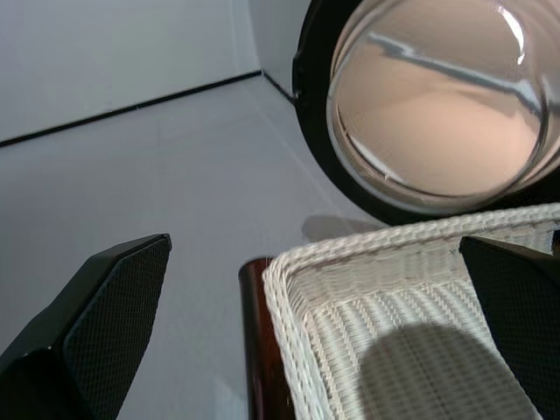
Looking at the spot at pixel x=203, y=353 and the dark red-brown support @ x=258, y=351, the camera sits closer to the dark red-brown support @ x=258, y=351.
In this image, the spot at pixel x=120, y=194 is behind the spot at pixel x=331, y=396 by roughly 85.0 cm.
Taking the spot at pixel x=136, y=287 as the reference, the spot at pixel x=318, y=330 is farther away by 21.9 cm.
